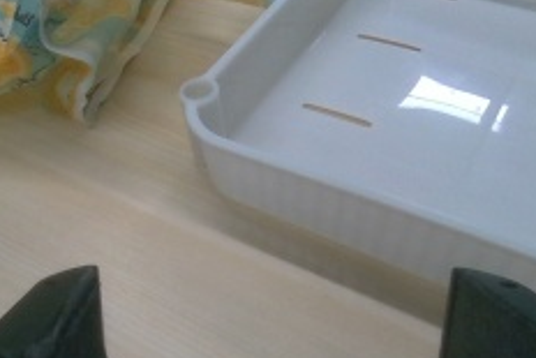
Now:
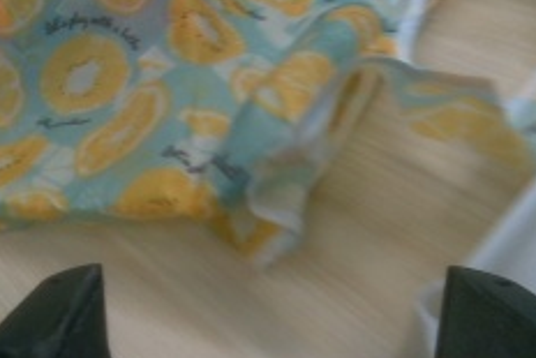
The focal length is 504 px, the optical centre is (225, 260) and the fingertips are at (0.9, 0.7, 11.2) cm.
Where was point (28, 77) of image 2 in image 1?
out of view
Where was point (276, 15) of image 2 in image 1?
out of view
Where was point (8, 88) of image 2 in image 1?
out of view
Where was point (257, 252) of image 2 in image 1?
[76, 103]
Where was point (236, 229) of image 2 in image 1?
[61, 93]
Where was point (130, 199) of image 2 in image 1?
out of view
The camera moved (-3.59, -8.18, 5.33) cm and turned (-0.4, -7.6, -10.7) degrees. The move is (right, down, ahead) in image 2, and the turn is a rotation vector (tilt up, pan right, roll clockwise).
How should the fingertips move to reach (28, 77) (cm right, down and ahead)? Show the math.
Match in image 1: out of view, so can't triangulate
Depth by eye ≈ 24.4 cm
Right of the camera = (x - centre x) · depth / focal length = (28 - 225) · 24.4 / 504 = -9.5 cm
Down from the camera = (y - centre y) · depth / focal length = (77 - 260) · 24.4 / 504 = -8.9 cm
From the fingertips = (right, down, depth) - fingertips = (-9.5, -8.9, 24.4) - (0.9, 0.7, 11.2) = (-10.4, -9.6, 13.2) cm
Between the fingers? no
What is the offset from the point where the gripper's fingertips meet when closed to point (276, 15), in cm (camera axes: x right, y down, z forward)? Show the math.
Match in image 1: out of view, so can't triangulate
Depth by eye ≈ 23.6 cm
Right of the camera = (x - centre x) · depth / focal length = (276 - 225) · 23.6 / 504 = 2.4 cm
Down from the camera = (y - centre y) · depth / focal length = (15 - 260) · 23.6 / 504 = -11.5 cm
From the fingertips = (right, down, depth) - fingertips = (2.4, -11.5, 23.6) - (0.9, 0.7, 11.2) = (1.5, -12.2, 12.4) cm
Between the fingers? no
